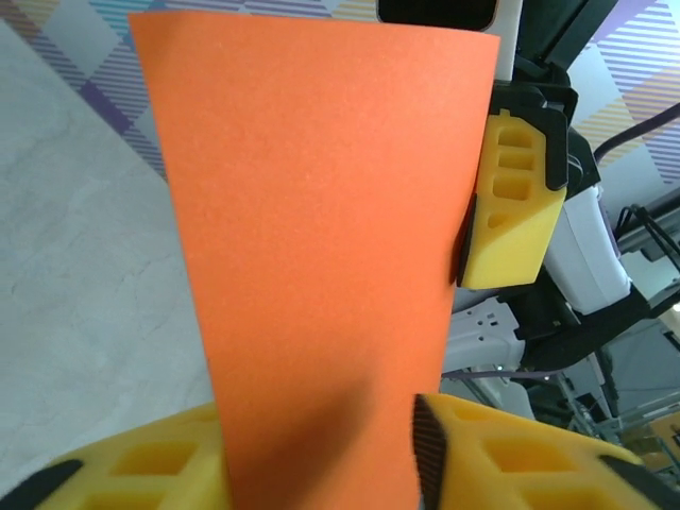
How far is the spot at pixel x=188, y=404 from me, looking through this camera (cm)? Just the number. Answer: 45.9
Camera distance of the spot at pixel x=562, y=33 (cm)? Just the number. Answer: 21.4
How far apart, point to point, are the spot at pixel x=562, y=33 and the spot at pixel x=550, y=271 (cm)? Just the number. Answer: 20.6
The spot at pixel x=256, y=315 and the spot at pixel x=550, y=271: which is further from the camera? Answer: spot at pixel x=550, y=271
